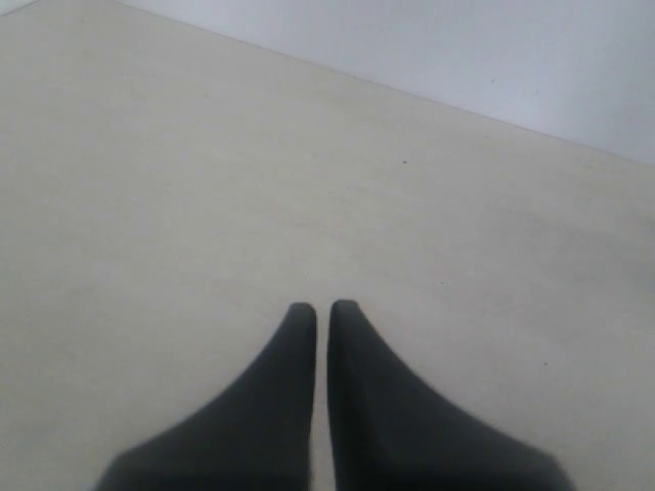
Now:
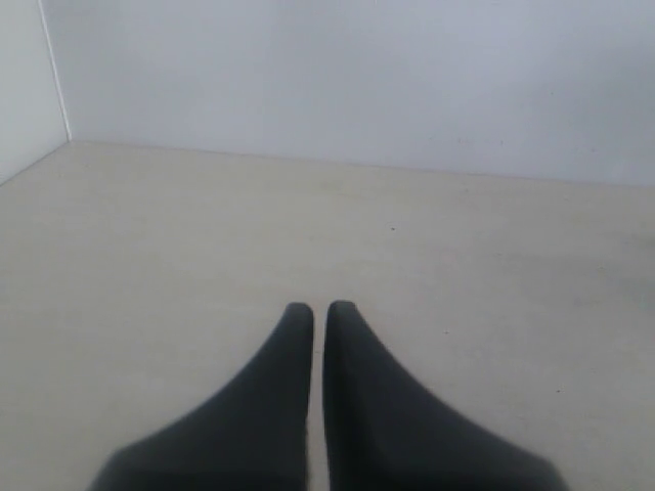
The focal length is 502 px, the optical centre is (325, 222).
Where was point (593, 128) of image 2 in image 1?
[633, 100]
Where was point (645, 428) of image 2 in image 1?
[614, 419]
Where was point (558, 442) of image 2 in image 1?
[526, 416]
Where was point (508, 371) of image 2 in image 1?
[490, 335]
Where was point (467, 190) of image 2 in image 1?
[485, 137]
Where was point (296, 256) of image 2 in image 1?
[295, 168]
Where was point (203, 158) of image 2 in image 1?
[211, 36]
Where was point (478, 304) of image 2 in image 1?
[474, 260]
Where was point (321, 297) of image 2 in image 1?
[314, 218]
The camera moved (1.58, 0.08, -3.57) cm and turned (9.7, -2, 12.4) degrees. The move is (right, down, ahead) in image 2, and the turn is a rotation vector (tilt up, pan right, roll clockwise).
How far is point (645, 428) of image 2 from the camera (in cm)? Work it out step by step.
Same point in image 1: (614, 419)
Lens distortion: small
Without the rotation = (614, 419) rotated by (-9.7, 2, -12.4) degrees = (710, 452)
Shift in x = 710 − 645 = 65 px
Pixels from centre = 710 − 325 = 385 px
Depth = (focal length × move right − pixels from centre × move ahead) / shift = (502 × 1.58 − 385 × (-3.57)) / 65 = (793.16 − (-1374.45)) / 65 = 2167.61 / 65 = 33.3 cm
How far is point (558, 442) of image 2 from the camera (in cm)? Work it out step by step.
Same point in image 1: (526, 416)
Lens distortion: small
Without the rotation = (526, 416) rotated by (-9.7, 2, -12.4) degrees = (614, 469)
Shift in x = 614 − 558 = 56 px
Pixels from centre = 614 − 325 = 289 px
Depth = (focal length × move right − pixels from centre × move ahead) / shift = (502 × 1.58 − 289 × (-3.57)) / 56 = (793.16 − (-1031.73)) / 56 = 1824.89 / 56 = 32.6 cm
